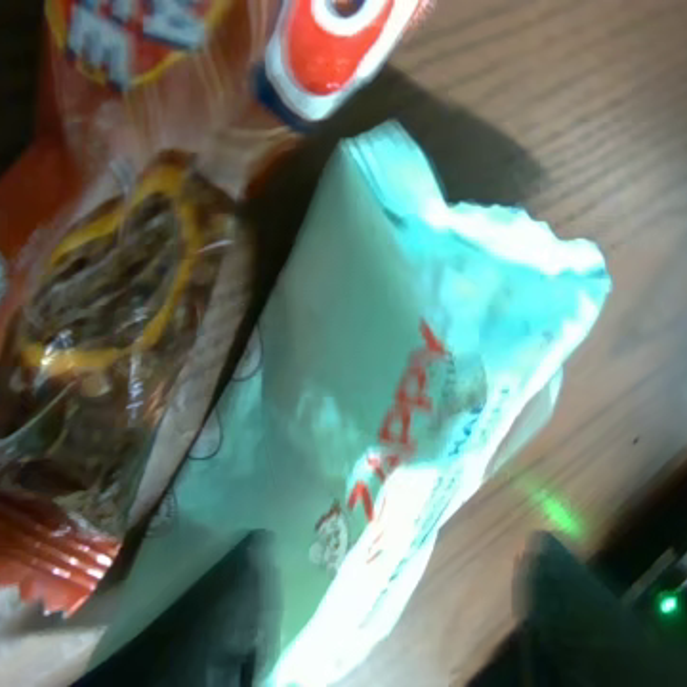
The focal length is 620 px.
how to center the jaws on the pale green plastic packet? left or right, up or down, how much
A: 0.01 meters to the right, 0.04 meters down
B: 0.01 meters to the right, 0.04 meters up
B
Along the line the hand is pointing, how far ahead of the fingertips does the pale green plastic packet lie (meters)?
0.02 meters
